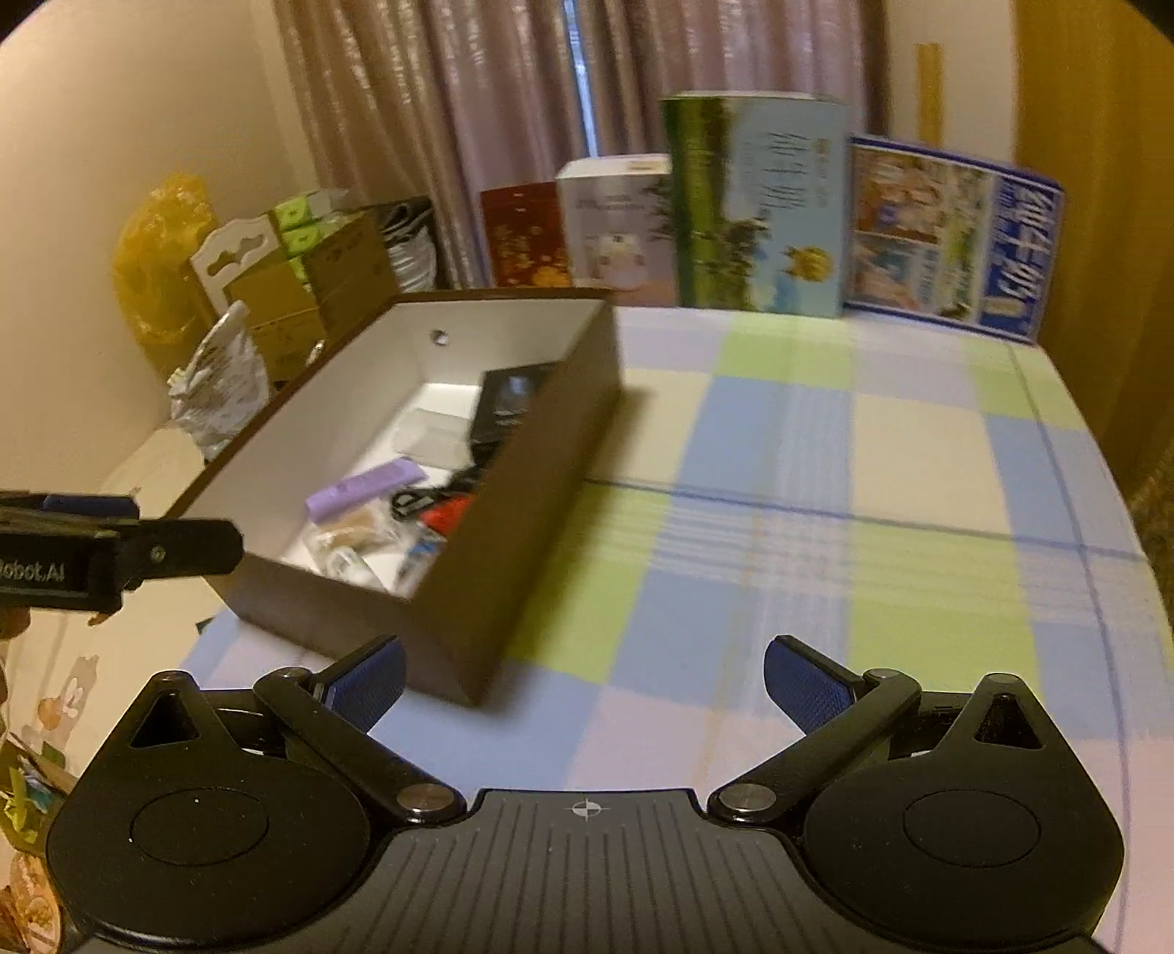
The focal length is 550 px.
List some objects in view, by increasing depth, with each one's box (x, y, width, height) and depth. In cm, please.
brown storage box: [168, 289, 453, 414]; 27.4 cm
red object: [420, 495, 53, 42]; 39.3 cm
purple object: [306, 457, 120, 66]; 43.0 cm
black box: [469, 363, 87, 104]; 46.2 cm
clear plastic container: [393, 408, 79, 62]; 47.2 cm
blue printed box: [847, 136, 217, 205]; 48.6 cm
blue printed box: [663, 92, 187, 225]; 50.3 cm
cardboard box: [556, 154, 121, 152]; 56.9 cm
red object: [481, 181, 91, 106]; 62.8 cm
white plastic bag: [169, 302, 102, 159]; 97.3 cm
yellow plastic bag: [112, 173, 107, 208]; 104.5 cm
cardboard box: [228, 214, 170, 168]; 114.9 cm

